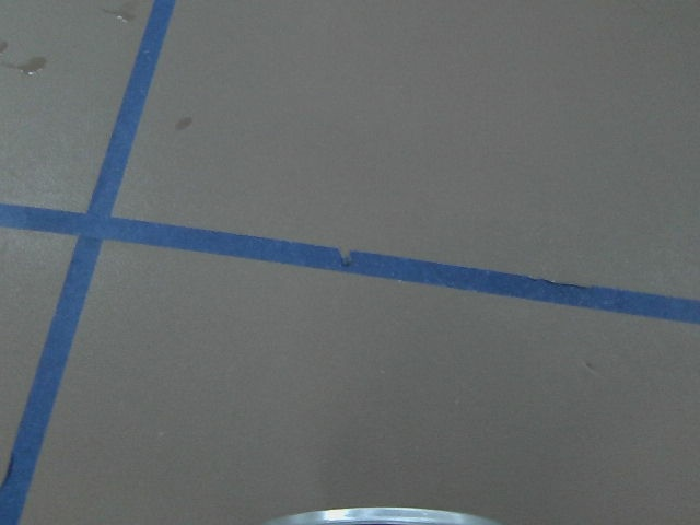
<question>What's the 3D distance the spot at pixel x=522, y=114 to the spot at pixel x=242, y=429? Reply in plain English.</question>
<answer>Taking depth into account, the spot at pixel x=522, y=114 and the spot at pixel x=242, y=429 are 7in apart.</answer>
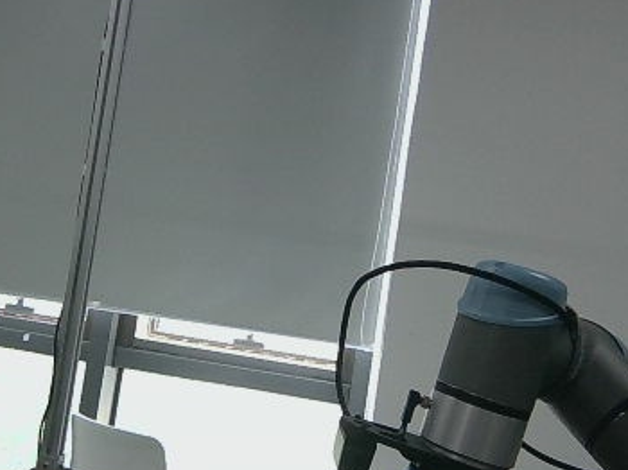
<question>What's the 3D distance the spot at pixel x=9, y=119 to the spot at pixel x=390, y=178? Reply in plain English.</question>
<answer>Taking depth into account, the spot at pixel x=9, y=119 and the spot at pixel x=390, y=178 are 48in apart.</answer>
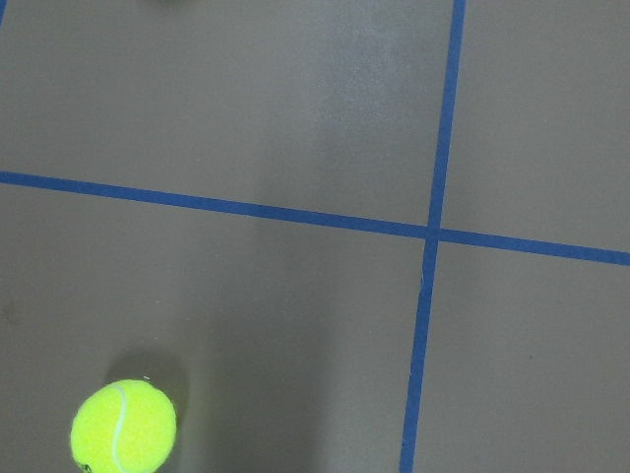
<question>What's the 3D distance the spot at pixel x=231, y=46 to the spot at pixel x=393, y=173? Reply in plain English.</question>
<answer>Taking depth into account, the spot at pixel x=231, y=46 and the spot at pixel x=393, y=173 are 7in apart.</answer>
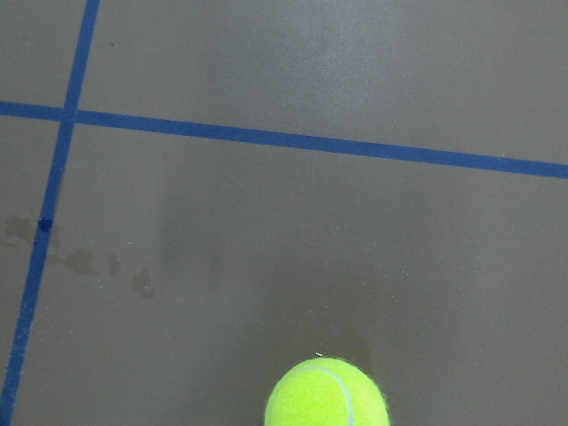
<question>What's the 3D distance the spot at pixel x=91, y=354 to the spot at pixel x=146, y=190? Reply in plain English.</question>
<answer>Taking depth into account, the spot at pixel x=91, y=354 and the spot at pixel x=146, y=190 are 4in apart.</answer>
